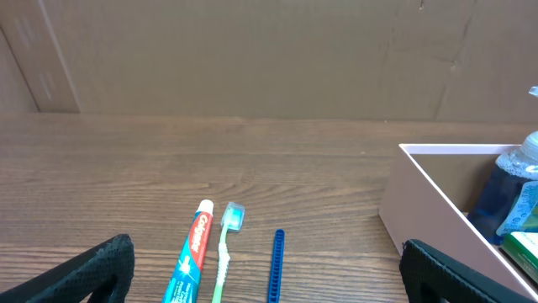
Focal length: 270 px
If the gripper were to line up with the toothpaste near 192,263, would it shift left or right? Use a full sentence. To reach the toothpaste near 192,263, the hand has to go left.
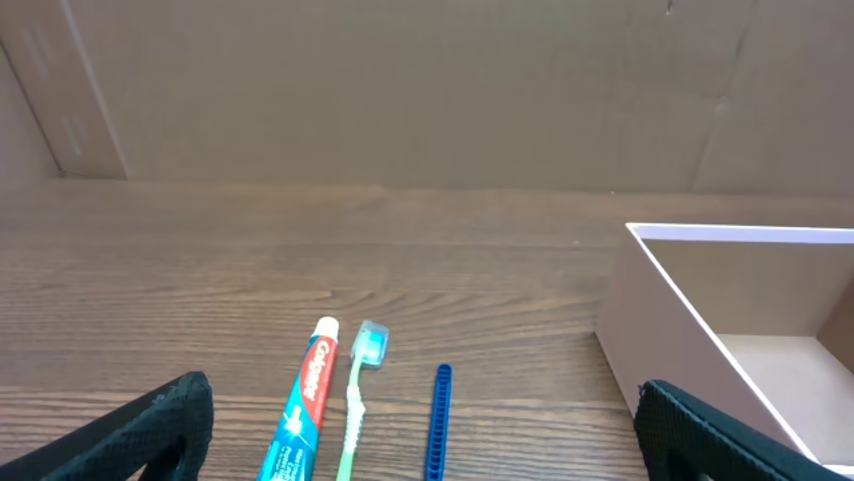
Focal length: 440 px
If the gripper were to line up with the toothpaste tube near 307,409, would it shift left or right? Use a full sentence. To reach the toothpaste tube near 307,409, the hand has to go left.
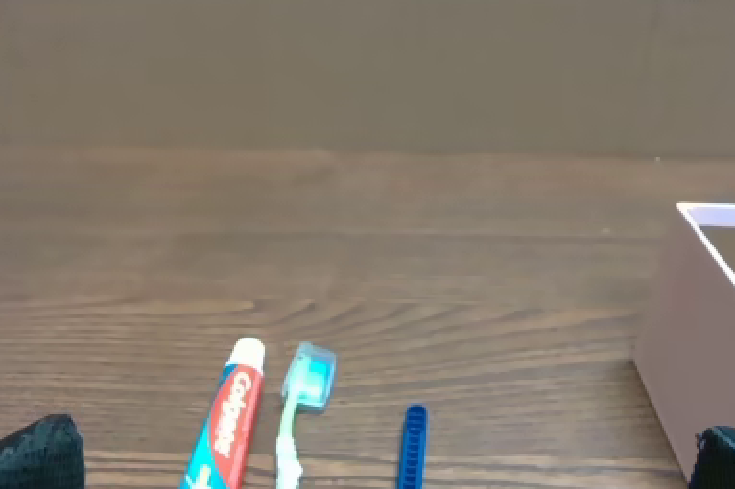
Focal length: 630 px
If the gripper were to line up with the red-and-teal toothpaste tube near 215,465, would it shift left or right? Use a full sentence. To reach the red-and-teal toothpaste tube near 215,465, the hand has to go left.
